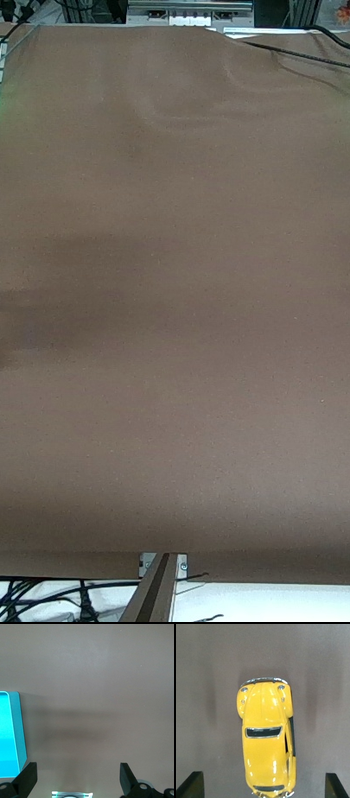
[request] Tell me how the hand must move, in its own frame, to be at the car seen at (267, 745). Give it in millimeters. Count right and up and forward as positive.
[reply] [1, 26, 0]
